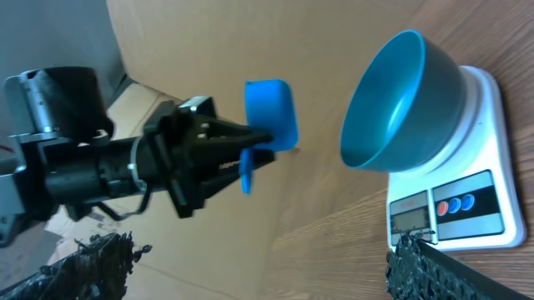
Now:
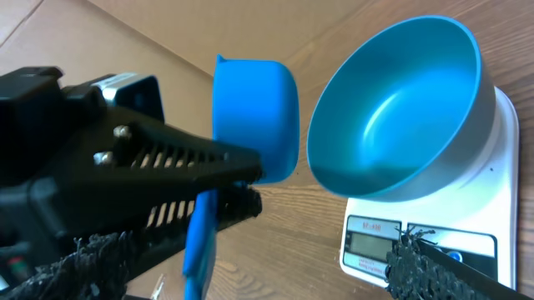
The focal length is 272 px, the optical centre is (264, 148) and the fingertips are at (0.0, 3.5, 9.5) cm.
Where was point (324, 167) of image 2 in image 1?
[353, 149]
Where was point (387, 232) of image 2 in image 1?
[419, 202]
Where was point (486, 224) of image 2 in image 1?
[481, 163]
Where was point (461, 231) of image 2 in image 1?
[468, 176]
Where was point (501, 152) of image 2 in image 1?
[484, 109]
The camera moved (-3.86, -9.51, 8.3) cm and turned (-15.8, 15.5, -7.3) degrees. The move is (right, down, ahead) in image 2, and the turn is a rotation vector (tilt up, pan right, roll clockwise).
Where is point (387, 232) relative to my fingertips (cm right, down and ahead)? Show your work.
Same point in image 1: (419, 202)
Lens distortion: small
With the camera's turn undone = (419, 202) rotated by (15.8, -15.5, 7.3) degrees = (328, 137)
Disparity in y = 137 - 232 = -95 px
Pixels from centre = 137 - 148 = -11 px
Depth = (focal length × move down - pixels from centre × move ahead) / disparity = (272 × (-9.51) - (-11) × 8.3) / (-95) = (-2586.72 - (-91.3)) / (-95) = -2495.42 / (-95) = 26.3 cm
Right of the camera = (x - centre x) × depth / focal length = (387 - 264) × 26.3 / 272 = 11.9 cm
Down from the camera = (y - centre y) × depth / focal length = (232 - 148) × 26.3 / 272 = 8.1 cm
From the fingertips = (right, down, depth) - fingertips = (11.9, 8.1, 26.3) - (0.0, 3.5, 9.5) = (11.9, 4.6, 16.8) cm
Between the fingers? no
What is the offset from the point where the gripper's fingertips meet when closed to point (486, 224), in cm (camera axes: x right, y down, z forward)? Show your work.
Same point in image 1: (481, 163)
Lens distortion: small
With the camera's turn undone = (481, 163) rotated by (15.8, -15.5, 7.3) degrees = (383, 110)
Disparity in y = 110 - 224 = -114 px
Pixels from centre = 110 - 148 = -38 px
Depth = (focal length × move down - pixels from centre × move ahead) / disparity = (272 × (-9.51) - (-38) × 8.3) / (-114) = (-2586.72 - (-315.4)) / (-114) = -2271.32 / (-114) = 19.9 cm
Right of the camera ≈ 16.4 cm
Down from the camera ≈ 5.7 cm
From the fingertips = (right, down, depth) - fingertips = (16.4, 5.7, 19.9) - (0.0, 3.5, 9.5) = (16.4, 2.2, 10.4) cm
Between the fingers? no
